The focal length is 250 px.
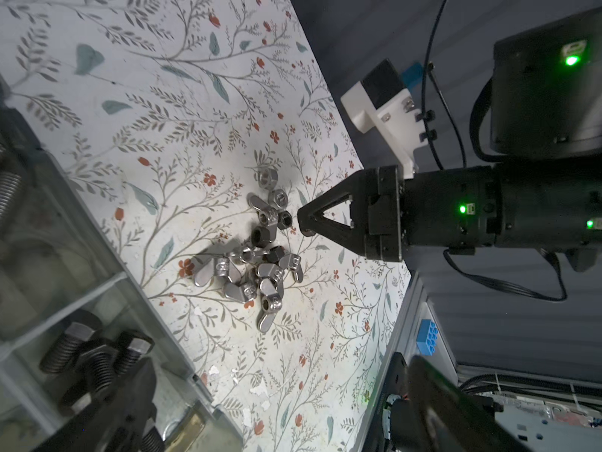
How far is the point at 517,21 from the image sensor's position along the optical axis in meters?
0.374

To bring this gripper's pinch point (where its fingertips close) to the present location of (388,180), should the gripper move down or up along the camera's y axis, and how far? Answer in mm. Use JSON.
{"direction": "up", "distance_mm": 81}

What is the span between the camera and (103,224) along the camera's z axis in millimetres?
185

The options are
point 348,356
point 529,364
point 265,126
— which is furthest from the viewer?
point 529,364

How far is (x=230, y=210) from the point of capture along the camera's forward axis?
275 millimetres

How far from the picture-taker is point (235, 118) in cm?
30.7

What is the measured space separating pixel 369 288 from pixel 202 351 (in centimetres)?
31.2

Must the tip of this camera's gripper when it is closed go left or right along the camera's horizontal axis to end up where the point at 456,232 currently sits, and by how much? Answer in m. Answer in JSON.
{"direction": "right", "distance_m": 0.119}

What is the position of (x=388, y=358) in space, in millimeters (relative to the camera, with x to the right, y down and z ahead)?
(149, 214, 454)

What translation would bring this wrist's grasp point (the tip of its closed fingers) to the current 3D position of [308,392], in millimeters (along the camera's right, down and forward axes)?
(16, 136, 212)

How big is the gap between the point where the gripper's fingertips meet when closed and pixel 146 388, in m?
0.047

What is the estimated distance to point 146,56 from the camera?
0.237m

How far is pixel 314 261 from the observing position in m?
0.362

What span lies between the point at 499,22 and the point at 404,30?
0.126 m

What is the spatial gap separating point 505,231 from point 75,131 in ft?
1.044

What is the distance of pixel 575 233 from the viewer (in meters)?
0.167

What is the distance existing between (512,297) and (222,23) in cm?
68.6

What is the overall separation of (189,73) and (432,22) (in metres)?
0.385

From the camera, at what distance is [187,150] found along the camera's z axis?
251 mm

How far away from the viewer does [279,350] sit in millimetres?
287

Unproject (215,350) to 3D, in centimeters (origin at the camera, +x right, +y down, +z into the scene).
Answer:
(-8.1, 10.9, 23.3)

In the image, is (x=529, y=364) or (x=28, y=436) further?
(x=529, y=364)

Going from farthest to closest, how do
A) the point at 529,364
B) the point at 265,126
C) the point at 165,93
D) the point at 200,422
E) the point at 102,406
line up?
the point at 529,364, the point at 265,126, the point at 165,93, the point at 200,422, the point at 102,406

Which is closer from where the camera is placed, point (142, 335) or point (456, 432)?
point (456, 432)

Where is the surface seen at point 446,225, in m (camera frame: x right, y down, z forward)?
(0.104, 0.000, 0.192)

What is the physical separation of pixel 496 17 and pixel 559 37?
0.339 meters
